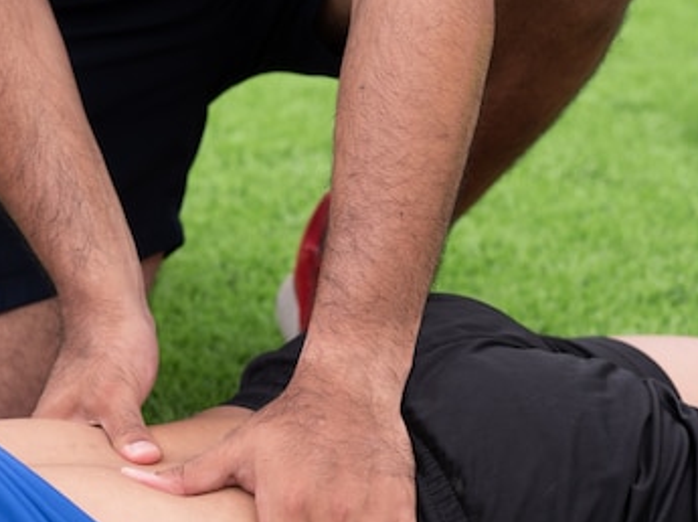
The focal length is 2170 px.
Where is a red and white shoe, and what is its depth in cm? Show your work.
Pixel: (304, 276)
Opposite edges: (286, 336), (326, 193)
Span in the image = sqrt((326 - 286)**2 + (336 - 193)**2) = 148 px
Real span ~ 11.0 cm
Distance from the camera = focal length * real span / span in the image = 2170 * 11.0 / 148 = 161.3 cm
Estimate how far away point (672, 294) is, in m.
1.692
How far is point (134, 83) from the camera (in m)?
1.483
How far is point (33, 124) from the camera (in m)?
1.273
